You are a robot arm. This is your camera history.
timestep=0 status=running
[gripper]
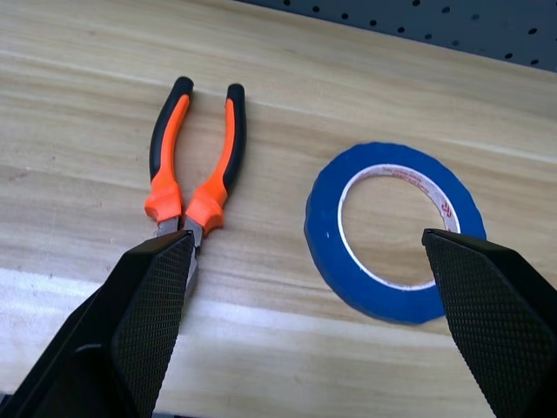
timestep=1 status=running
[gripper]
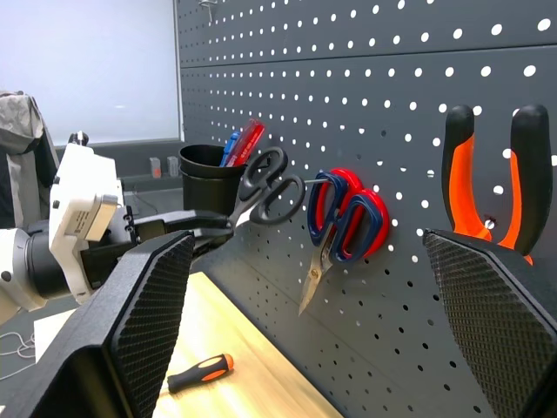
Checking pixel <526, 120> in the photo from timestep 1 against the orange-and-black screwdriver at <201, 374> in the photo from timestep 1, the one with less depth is pixel <526, 120> in the photo from timestep 1.
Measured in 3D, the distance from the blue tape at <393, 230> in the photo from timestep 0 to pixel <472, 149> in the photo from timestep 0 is 103 millimeters.
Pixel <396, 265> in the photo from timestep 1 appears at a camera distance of 289 millimeters.
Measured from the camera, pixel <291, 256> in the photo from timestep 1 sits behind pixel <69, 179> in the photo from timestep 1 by 239 millimeters.
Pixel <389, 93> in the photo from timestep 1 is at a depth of 265 millimeters.
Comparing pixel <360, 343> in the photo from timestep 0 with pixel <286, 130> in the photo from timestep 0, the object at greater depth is pixel <286, 130> in the photo from timestep 0.
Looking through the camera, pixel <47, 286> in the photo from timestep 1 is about 225 millimeters away.
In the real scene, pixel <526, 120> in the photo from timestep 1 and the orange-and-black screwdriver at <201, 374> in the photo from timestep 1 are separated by 429 millimeters, point to point.
